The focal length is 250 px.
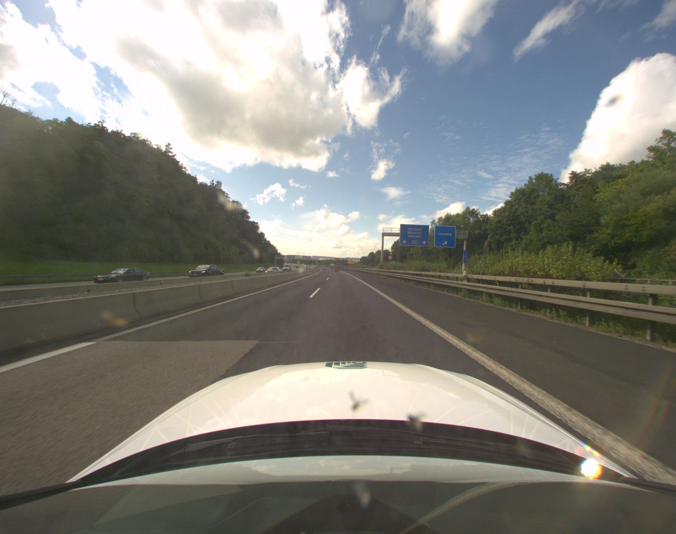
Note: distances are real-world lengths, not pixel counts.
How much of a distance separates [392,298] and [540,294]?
569cm

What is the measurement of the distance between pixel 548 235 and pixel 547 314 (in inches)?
1085

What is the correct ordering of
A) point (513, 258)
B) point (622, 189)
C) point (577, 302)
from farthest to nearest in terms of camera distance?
point (622, 189) → point (513, 258) → point (577, 302)

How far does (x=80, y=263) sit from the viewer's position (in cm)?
3874

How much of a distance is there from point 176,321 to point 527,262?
38.2 feet

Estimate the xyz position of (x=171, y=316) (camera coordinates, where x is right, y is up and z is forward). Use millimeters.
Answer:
(-5501, -1610, 8145)

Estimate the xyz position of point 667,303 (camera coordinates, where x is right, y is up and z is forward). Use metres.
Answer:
(7.25, -0.85, 5.65)

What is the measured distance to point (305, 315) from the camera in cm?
813

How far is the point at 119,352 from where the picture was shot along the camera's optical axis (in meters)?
4.66

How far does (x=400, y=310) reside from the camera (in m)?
8.73

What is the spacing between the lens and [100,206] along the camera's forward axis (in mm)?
51458

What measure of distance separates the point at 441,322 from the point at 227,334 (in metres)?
5.46

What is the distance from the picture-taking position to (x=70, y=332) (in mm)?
5704

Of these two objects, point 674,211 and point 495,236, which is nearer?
point 674,211

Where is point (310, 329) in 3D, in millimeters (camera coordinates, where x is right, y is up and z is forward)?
(-803, -1567, 6289)

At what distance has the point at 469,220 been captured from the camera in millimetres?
55340

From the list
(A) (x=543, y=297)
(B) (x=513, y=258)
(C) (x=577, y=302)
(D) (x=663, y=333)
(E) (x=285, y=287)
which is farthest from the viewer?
(E) (x=285, y=287)

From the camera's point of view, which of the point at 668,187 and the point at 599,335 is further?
the point at 668,187

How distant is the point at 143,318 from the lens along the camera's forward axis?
7765 mm

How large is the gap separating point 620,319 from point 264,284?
19.3m

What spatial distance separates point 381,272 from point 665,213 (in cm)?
2786

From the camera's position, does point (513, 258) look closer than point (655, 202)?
Yes

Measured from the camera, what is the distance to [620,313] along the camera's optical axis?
19.0ft
